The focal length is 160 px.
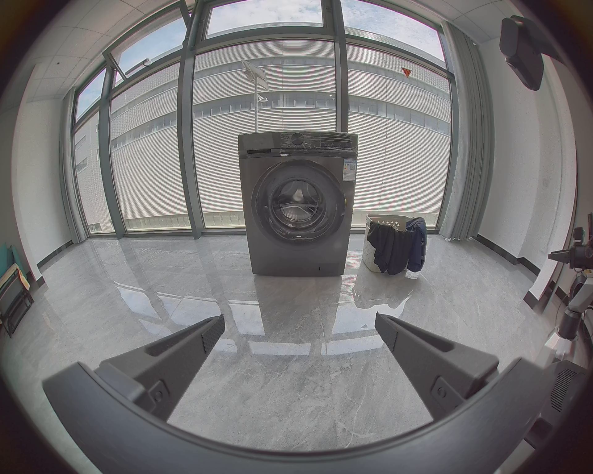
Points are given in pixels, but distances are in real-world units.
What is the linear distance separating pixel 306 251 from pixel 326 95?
140.4 centimetres

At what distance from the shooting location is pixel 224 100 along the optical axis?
1160 millimetres

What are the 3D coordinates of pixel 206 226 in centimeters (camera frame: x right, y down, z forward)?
(-102.9, -12.0, 171.1)

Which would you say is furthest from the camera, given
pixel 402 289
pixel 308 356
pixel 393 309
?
pixel 402 289

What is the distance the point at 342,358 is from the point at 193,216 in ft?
5.64

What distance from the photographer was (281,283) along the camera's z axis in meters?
0.97

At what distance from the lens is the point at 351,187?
0.78 metres

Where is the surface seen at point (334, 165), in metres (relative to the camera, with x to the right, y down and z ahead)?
(0.186, -0.346, 0.732)

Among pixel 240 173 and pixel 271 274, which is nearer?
pixel 240 173

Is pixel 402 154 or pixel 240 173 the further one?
pixel 402 154

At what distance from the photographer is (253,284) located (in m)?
0.97

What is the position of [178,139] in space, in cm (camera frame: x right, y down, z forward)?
(-110.6, -92.6, 116.1)

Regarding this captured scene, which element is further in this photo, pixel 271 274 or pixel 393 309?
pixel 271 274

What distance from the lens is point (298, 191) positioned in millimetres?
797

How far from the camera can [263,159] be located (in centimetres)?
72.7

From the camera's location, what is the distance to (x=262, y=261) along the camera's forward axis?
97.3 cm

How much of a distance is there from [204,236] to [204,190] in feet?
1.67

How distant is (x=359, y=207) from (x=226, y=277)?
56.87 inches

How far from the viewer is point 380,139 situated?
52.83 inches

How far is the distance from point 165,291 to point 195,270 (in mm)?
278

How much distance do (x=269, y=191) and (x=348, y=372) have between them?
0.86 m

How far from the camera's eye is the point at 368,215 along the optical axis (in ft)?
3.66

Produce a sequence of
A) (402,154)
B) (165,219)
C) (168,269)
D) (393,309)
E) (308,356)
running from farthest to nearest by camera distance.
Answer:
(165,219)
(402,154)
(168,269)
(393,309)
(308,356)
